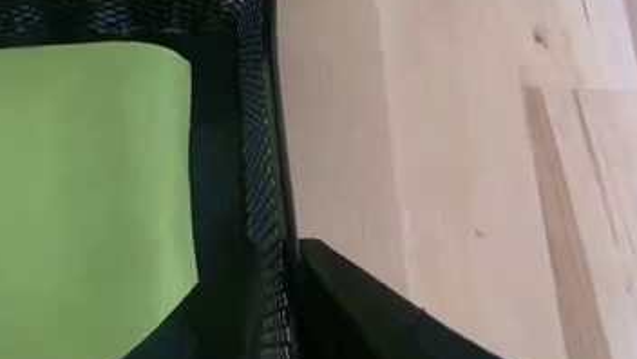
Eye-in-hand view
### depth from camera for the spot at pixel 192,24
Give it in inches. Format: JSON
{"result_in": 5.5}

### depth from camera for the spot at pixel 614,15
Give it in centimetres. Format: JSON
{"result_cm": 19.6}

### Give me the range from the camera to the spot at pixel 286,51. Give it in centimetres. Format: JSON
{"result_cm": 15.9}

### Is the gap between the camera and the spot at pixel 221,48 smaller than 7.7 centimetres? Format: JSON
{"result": false}

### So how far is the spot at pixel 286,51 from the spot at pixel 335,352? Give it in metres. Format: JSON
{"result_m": 0.097}

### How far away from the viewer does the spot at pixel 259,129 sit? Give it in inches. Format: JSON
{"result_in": 5.0}

